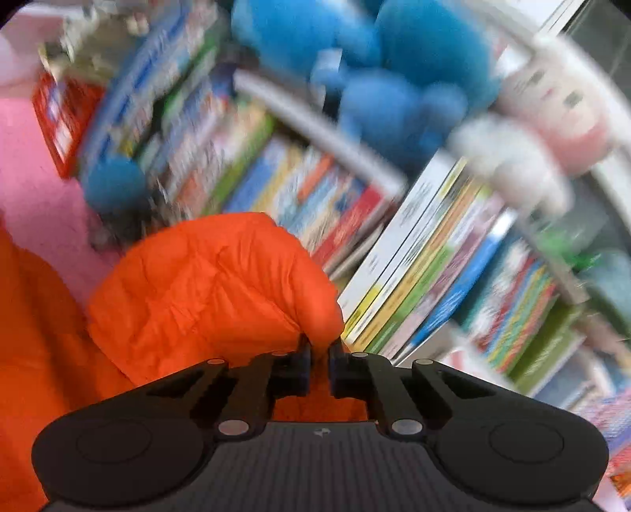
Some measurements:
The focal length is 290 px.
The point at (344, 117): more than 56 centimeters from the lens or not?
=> nope
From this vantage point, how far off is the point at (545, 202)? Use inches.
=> roughly 9.0 inches
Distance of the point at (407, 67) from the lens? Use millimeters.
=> roughly 214 millimeters
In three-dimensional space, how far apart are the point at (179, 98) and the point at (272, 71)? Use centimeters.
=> roughly 10.6 centimeters
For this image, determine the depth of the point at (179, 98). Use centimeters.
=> roughly 24.8 centimeters
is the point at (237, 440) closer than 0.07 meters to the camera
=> yep
